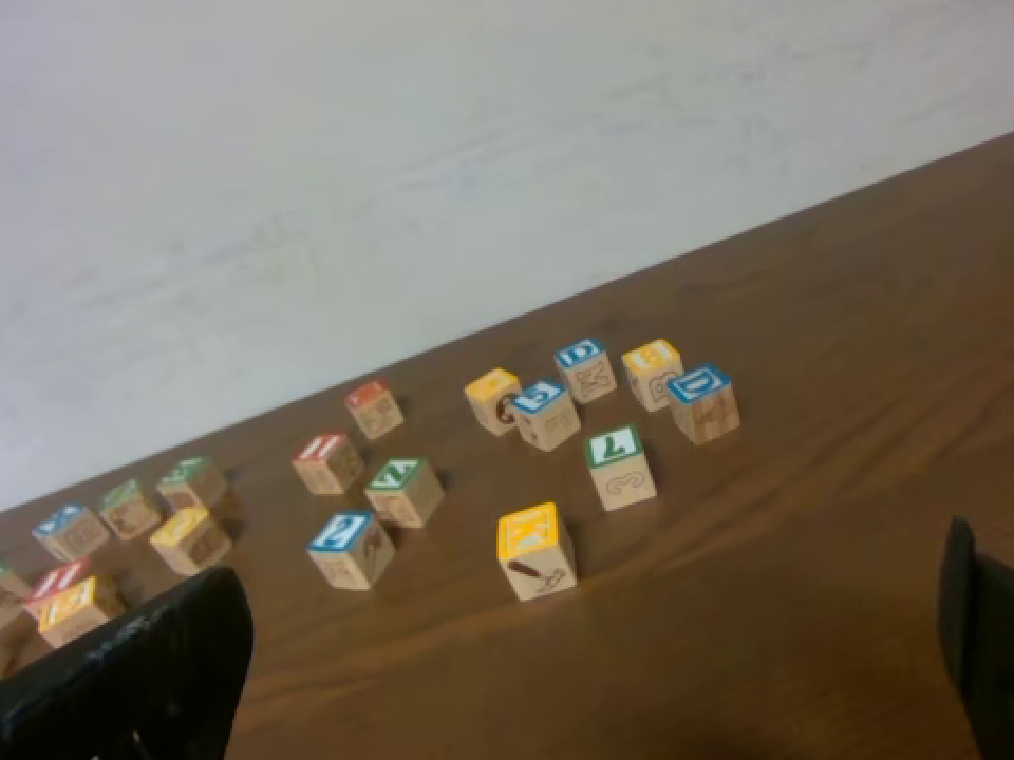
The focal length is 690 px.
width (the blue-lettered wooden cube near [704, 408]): 0.036 m.
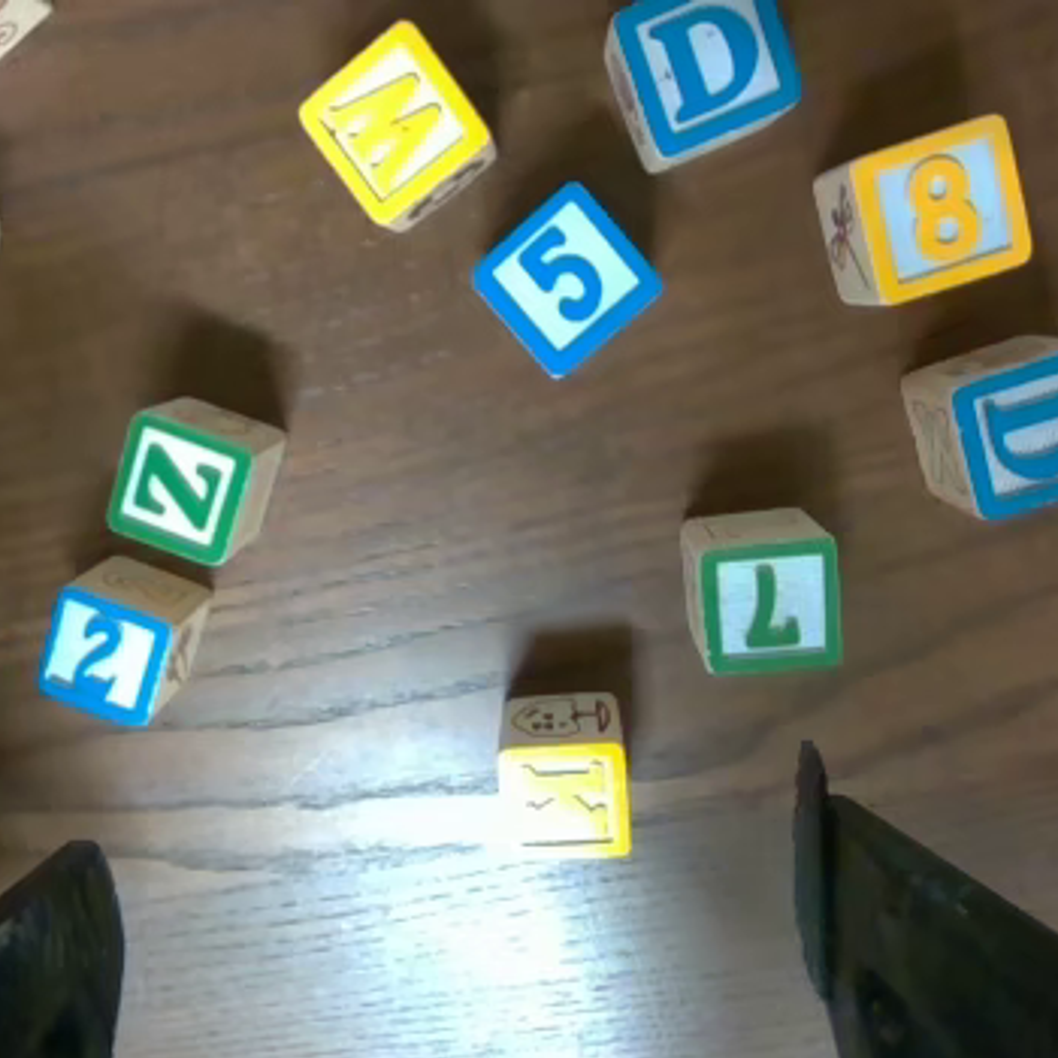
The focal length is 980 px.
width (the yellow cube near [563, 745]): 0.030 m.
